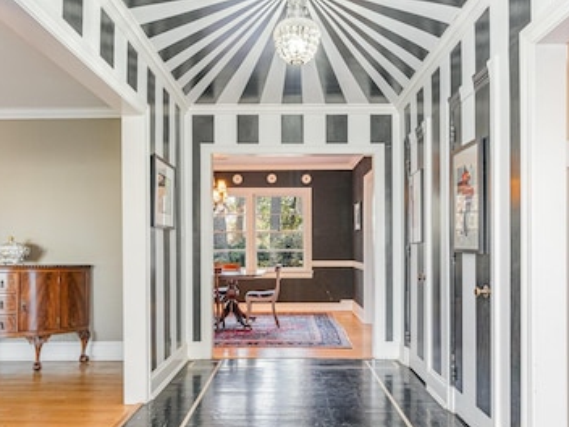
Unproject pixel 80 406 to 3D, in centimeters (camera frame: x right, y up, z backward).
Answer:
(-146, -139, -374)

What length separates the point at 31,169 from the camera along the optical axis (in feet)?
17.8

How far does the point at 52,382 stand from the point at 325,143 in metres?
3.35

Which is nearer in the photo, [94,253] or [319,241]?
[94,253]

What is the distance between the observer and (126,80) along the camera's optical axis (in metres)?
3.48

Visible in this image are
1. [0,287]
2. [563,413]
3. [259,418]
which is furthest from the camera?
[0,287]

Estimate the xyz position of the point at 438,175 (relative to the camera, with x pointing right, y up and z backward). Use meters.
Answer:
(1.17, 0.28, -3.92)

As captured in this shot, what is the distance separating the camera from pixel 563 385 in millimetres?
2305

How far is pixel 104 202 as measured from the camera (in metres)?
5.37

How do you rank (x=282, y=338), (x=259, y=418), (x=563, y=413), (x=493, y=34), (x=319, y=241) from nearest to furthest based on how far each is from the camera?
1. (x=563, y=413)
2. (x=493, y=34)
3. (x=259, y=418)
4. (x=282, y=338)
5. (x=319, y=241)

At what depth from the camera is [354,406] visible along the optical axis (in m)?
3.62

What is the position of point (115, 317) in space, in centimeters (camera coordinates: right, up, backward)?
(-171, -106, -532)

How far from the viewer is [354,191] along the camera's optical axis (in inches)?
357

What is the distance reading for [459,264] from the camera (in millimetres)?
3362

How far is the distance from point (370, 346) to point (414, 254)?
1.61 metres

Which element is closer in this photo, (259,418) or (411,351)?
(259,418)

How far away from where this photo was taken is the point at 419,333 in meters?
4.52

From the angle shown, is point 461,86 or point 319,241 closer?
point 461,86

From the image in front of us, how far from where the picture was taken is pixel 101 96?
11.2ft

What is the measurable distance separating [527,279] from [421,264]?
211 centimetres

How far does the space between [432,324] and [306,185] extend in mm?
5476

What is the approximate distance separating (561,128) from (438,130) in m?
1.53

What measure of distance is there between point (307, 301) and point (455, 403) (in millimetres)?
5821
